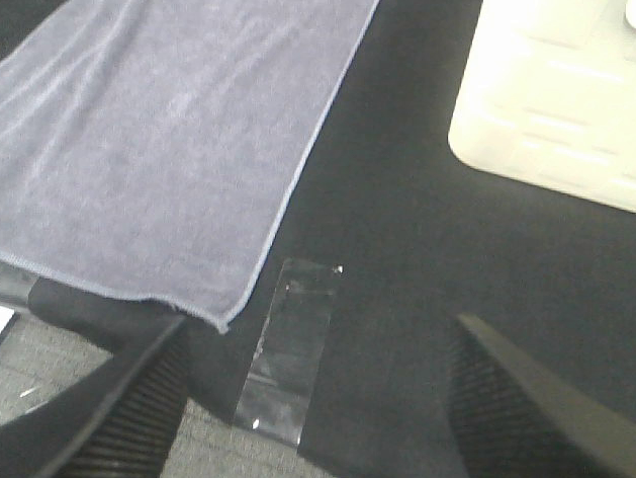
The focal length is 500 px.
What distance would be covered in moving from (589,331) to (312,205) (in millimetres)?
229

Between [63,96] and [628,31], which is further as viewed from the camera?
[63,96]

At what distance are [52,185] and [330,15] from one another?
1.091 feet

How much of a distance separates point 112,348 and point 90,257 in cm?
7.6

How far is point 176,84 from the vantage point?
49.3cm

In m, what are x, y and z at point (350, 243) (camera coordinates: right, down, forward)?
(0.026, 0.004, 0.407)

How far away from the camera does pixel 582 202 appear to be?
43.0 cm

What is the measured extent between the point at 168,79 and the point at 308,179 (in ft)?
0.605

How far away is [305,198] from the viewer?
0.428 m

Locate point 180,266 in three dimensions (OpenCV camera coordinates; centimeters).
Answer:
(-10.7, 2.1, 39.4)

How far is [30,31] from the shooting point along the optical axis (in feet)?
1.735

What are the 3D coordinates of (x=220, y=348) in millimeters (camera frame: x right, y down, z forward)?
(-69, 78, 363)

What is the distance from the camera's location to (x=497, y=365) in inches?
3.71

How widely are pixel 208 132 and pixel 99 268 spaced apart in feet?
0.510

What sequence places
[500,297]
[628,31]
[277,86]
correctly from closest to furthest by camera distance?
1. [628,31]
2. [500,297]
3. [277,86]

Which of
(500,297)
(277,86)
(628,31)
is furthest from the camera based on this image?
(277,86)

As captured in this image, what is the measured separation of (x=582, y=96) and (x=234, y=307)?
0.925 ft

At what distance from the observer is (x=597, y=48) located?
0.303 metres

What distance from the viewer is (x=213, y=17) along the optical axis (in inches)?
21.43

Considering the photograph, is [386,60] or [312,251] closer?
[312,251]

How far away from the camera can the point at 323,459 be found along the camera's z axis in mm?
331

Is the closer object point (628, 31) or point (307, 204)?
point (628, 31)

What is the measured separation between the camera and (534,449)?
8.0cm
